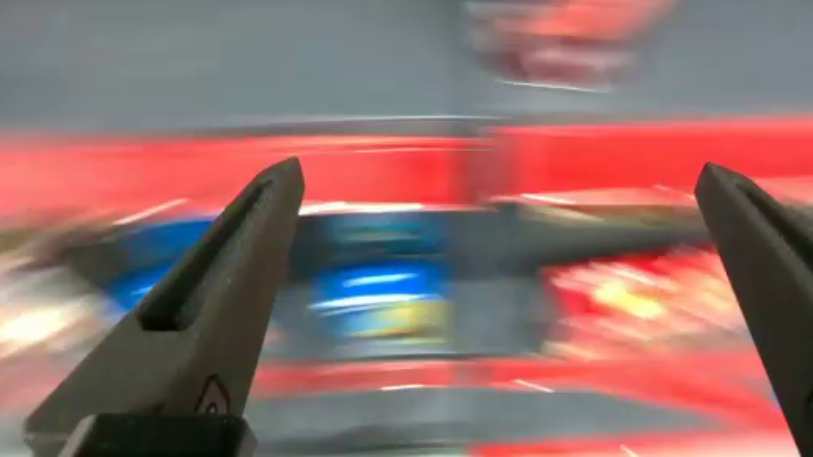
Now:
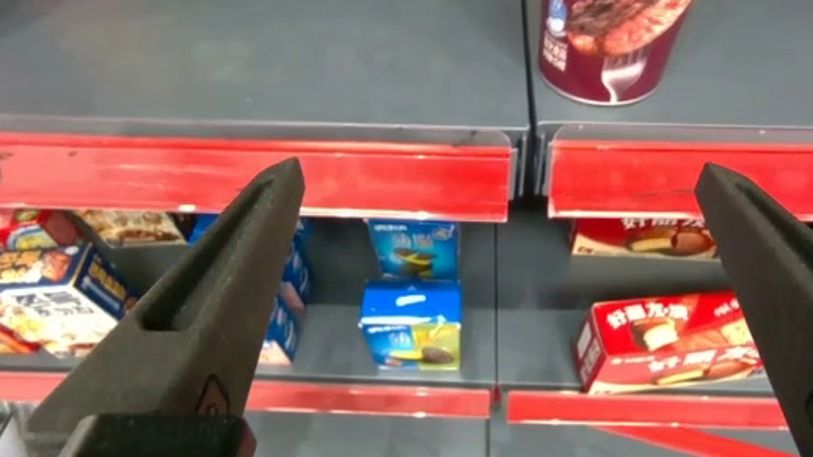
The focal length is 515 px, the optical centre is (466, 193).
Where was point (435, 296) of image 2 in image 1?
[399, 274]
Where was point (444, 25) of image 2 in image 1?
[395, 6]
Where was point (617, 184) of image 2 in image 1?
[575, 173]
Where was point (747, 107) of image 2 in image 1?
[704, 90]
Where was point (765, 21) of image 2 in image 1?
out of view
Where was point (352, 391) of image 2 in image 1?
[323, 369]
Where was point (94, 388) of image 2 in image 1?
on the gripper
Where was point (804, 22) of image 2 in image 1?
out of view
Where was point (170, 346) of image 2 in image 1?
on the gripper
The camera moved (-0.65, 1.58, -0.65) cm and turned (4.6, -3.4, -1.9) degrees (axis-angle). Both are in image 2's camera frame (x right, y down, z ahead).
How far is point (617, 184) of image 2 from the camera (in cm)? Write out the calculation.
Match in image 1: (575, 173)
Lens distortion: small
Corrected for the turn = (575, 173) rotated by (-4.6, 3.4, 1.9) degrees = (607, 219)
Shift in y = 219 − 184 = 35 px
Pixels from centre = 219 − 193 = 26 px
Depth = (focal length × move down − pixels from centre × move ahead) ÷ shift = (515 × 1.58 − 26 × (-0.65)) ÷ 35 = (813.7 − (-16.9)) ÷ 35 = 830.6 ÷ 35 = 23.7 cm
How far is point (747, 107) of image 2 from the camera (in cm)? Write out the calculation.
Match in image 1: (704, 90)
Lens distortion: small
Corrected for the turn = (704, 90) rotated by (-4.6, 3.4, 1.9) degrees = (742, 139)
Shift in y = 139 − 107 = 32 px
Pixels from centre = 139 − 193 = -54 px
Depth = (focal length × move down − pixels from centre × move ahead) ÷ shift = (515 × 1.58 − (-54) × (-0.65)) ÷ 32 = (813.7 − 35.1) ÷ 32 = 778.6 ÷ 32 = 24.3 cm
